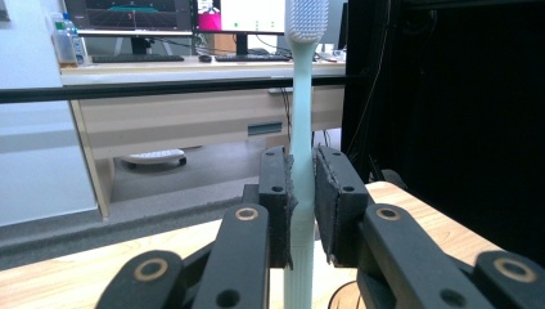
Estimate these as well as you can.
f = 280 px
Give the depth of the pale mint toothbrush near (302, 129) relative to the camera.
about 0.11 metres
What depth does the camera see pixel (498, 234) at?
about 1.10 metres
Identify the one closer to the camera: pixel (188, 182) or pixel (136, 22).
pixel (136, 22)
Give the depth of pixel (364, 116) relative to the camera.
about 1.45 metres
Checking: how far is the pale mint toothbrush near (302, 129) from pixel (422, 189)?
about 1.54 metres
